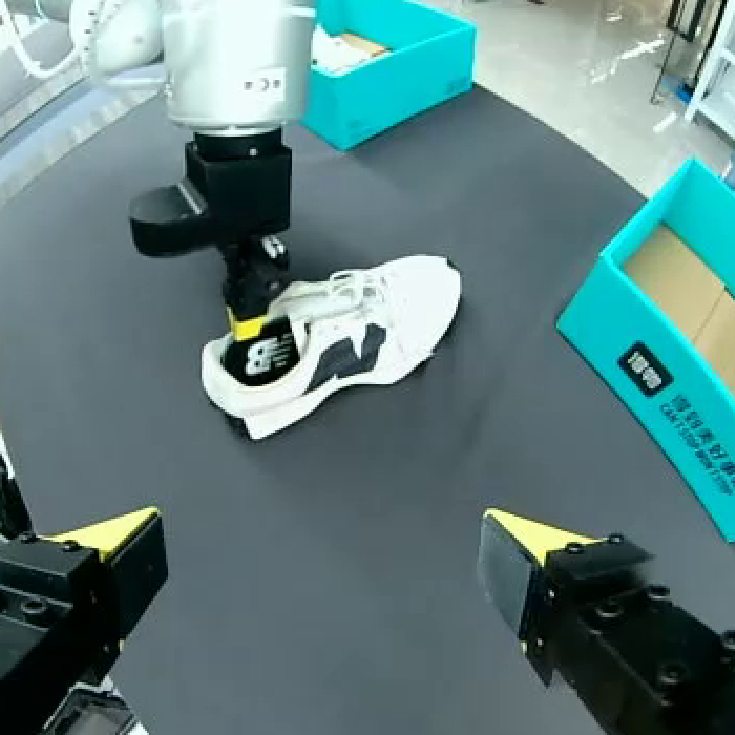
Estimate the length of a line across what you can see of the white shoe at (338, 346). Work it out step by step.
Actual size: about 10.9 cm
Endpoints: (312, 285), (355, 385)
Size in the image = sqrt((355 - 312)^2 + (385 - 285)^2) = 109 px
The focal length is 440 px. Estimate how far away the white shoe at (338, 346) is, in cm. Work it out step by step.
Distance from the camera = focal length * actual size / size in the image = 440 * 10.9 / 109 = 44.0 cm
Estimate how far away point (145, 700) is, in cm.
35.0
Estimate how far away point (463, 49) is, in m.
0.572
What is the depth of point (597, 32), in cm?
210.3
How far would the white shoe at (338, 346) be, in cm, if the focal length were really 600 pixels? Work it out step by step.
Distance from the camera = focal length * actual size / size in the image = 600 * 10.9 / 109 = 60.0 cm
